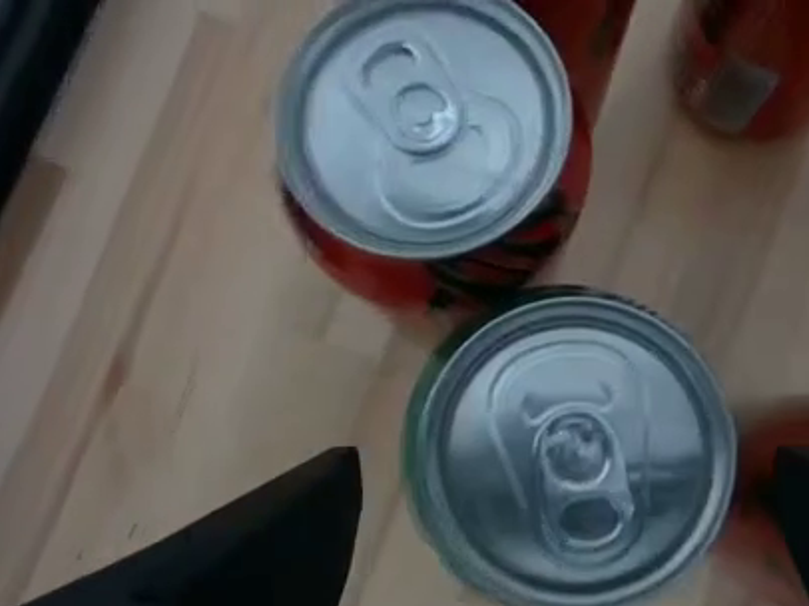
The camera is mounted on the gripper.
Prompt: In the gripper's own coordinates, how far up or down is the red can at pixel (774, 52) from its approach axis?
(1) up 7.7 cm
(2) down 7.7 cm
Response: (1)

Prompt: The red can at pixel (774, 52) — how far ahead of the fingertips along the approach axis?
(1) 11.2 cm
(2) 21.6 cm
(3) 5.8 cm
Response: (1)

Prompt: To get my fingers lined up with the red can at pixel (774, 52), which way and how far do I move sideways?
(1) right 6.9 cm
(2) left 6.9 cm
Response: (1)

